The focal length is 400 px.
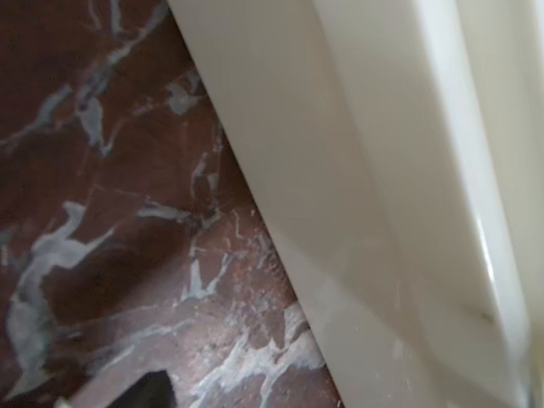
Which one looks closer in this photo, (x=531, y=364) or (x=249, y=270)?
(x=531, y=364)

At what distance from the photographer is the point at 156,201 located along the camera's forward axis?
0.125 metres

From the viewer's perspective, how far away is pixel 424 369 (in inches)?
4.44

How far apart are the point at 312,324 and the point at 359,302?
0.034 metres

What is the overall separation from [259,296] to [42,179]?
70mm

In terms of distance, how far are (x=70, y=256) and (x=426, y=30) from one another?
0.099 metres

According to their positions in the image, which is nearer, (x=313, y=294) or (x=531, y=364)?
(x=531, y=364)

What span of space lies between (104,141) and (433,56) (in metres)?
0.088

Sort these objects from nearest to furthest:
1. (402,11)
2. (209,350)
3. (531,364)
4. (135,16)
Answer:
(402,11) → (531,364) → (135,16) → (209,350)

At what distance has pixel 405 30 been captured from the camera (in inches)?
2.52

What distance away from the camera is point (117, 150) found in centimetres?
11.8

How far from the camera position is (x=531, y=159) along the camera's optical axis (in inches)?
2.73

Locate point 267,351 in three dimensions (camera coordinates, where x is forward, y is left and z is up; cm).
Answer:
(14.8, 0.0, -4.7)

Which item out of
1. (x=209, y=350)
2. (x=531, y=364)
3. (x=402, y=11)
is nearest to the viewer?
(x=402, y=11)

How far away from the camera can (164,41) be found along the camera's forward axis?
12.2 centimetres

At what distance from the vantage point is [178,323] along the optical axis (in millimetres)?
132

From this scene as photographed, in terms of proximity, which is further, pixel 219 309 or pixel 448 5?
pixel 219 309

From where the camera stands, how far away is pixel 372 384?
141mm

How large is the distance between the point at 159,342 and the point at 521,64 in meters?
0.116

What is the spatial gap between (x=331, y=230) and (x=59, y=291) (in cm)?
6.9

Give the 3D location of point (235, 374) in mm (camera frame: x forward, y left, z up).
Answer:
(143, 10, -51)

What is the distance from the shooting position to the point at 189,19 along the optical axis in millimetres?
116

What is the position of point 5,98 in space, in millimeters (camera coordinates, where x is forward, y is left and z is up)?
(106, 59, 23)
